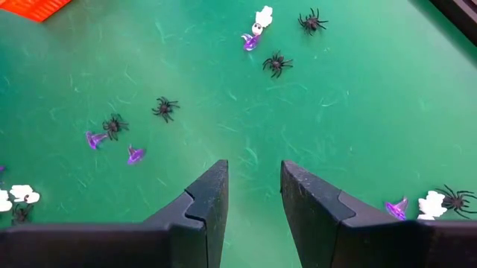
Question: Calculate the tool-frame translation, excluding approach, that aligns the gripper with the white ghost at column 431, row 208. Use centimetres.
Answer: The in-plane displacement from the gripper axis to the white ghost at column 431, row 208 amounts to 17.5 centimetres right and 9.2 centimetres down.

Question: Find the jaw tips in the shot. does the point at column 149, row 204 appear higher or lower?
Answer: In the shot, the point at column 149, row 204 appears lower than the jaw tips.

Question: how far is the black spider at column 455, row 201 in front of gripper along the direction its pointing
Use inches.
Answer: Only counting the approach direction, the black spider at column 455, row 201 is forward of the fingertip plane by 3.8 inches.

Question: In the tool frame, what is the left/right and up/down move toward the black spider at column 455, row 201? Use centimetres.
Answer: The alignment correction needed for the black spider at column 455, row 201 in the gripper's own frame is 19.8 centimetres right and 8.7 centimetres down.

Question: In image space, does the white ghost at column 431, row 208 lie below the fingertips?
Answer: Yes.

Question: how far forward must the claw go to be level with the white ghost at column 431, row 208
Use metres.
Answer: Along the tool axis, the white ghost at column 431, row 208 sits beyond the tool tip by 0.094 metres.

